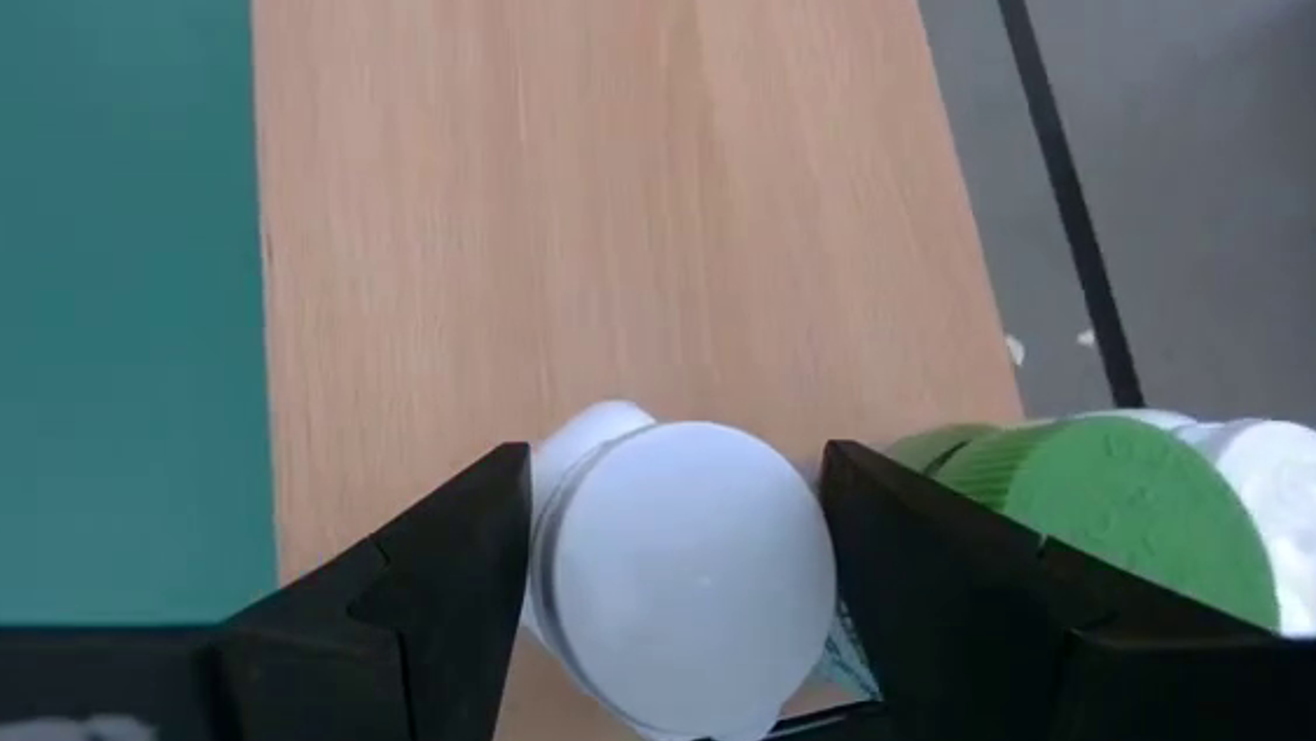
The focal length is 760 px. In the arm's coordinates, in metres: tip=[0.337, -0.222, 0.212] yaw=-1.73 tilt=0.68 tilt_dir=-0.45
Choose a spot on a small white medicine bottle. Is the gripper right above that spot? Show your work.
Small white medicine bottle: at (683, 571)
Spot straight below the gripper: (673, 471)
Gap right in the picture ≈ -0.004 m
Gap up in the picture ≈ -0.014 m
Picture right, in the arm's axes = (cos(yaw), sin(yaw)) = (cos(-1.73), sin(-1.73)) = (-0.159, -0.987)
Picture up, in the arm's axes = (-sin(yaw), cos(yaw)) = (0.987, -0.159)
Move = gap right × picture right + gap up × picture up = -0.004 × (-0.159, -0.987) + (-0.014) × (0.987, -0.159) = (-0.013, 0.006) m
Target = tip + move = (0.337, -0.222) + (-0.013, 0.006) = (0.324, -0.216) m
Length of the move = √((-0.013)² + 0.006²) = 0.014 m
Lined up (within 0.02 m)? 0.014 < 0.02, so yes
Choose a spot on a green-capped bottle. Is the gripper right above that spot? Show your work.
Green-capped bottle: at (1104, 510)
Spot straight below the gripper: (673, 471)
Gap right in the picture ≈ 0.050 m
Gap up in the picture ≈ -0.006 m
Picture right, in the arm's axes = (cos(yaw), sin(yaw)) = (cos(-1.73), sin(-1.73)) = (-0.159, -0.987)
Picture up, in the arm's axes = (-sin(yaw), cos(yaw)) = (0.987, -0.159)
Move = gap right × picture right + gap up × picture up = 0.050 × (-0.159, -0.987) + (-0.006) × (0.987, -0.159) = (-0.014, -0.048) m
Target = tip + move = (0.337, -0.222) + (-0.014, -0.048) = (0.323, -0.270) m
Length of the move = √((-0.014)² + (-0.048)²) = 0.050 m
Lined up (within 0.02 m)? 0.050 ≥ 0.02, so no
